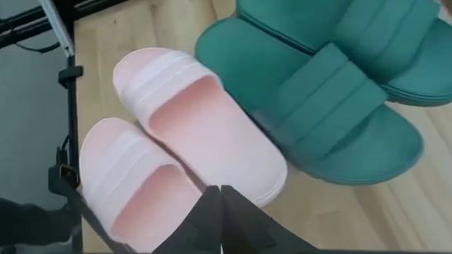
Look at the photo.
Can you estimate how long the teal slide at (x=307, y=96) is?
A. 232 millimetres
B. 408 millimetres

A. 232 millimetres

camera to the pink slide at (x=173, y=94) distance pls
A. 278 millimetres
B. 184 millimetres
C. 121 millimetres

A. 278 millimetres

width of the teal slide at (x=307, y=96)?
A. 169 millimetres
B. 59 millimetres
C. 100 millimetres

C. 100 millimetres

